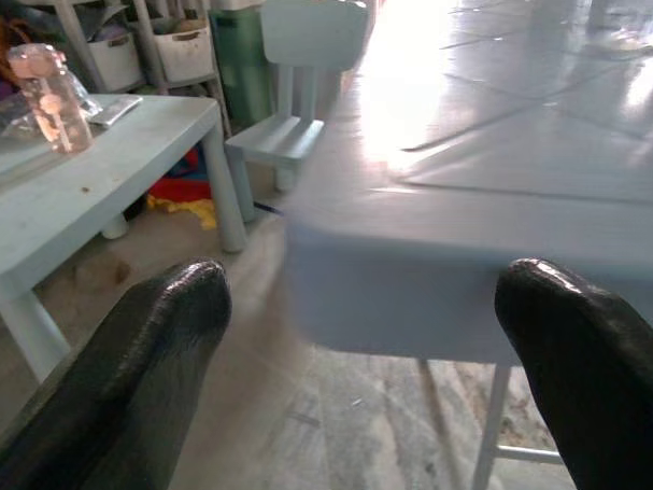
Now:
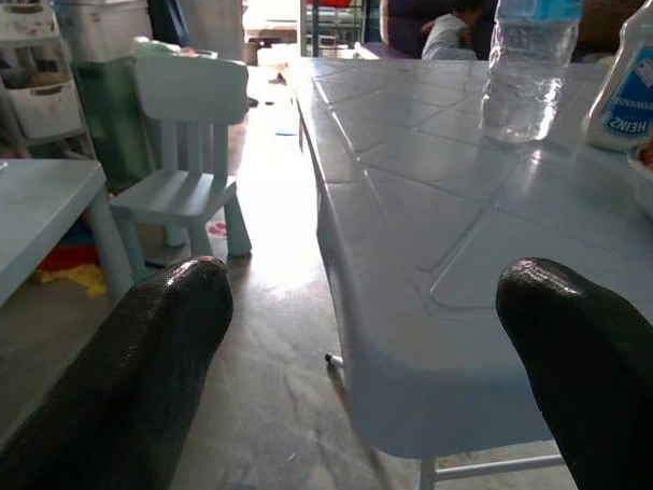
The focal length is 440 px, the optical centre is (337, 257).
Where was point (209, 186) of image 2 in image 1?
[317, 132]
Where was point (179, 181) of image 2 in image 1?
[290, 126]
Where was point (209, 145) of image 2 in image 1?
[322, 93]
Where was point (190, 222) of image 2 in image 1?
[295, 165]
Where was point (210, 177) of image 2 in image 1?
[320, 123]
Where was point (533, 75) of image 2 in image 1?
out of view
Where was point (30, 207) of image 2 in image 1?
[152, 134]
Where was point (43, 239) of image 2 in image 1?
[158, 163]
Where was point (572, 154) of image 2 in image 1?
out of view
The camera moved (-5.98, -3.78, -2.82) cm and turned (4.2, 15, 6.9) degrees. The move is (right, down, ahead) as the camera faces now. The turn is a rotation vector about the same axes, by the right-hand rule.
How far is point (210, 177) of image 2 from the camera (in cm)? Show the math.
In image 1: (320, 123)
Lens distortion: small
Without the rotation = (320, 123) rotated by (-4.2, -15, -6.9) degrees = (188, 162)
Disparity in x = 188 - 210 = -22 px
Pixels from centre = 188 - 337 = -149 px
Depth = (focal length * move right - pixels from centre * move ahead) / disparity = (440 * (-5.98) - (-149) * (-2.82)) / (-22) = (-2631.2 - 420.18) / (-22) = -3051.38 / (-22) = 138.7 cm
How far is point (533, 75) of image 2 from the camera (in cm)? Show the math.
In image 1: out of view, so can't triangulate
Estimated depth: about 35.8 cm
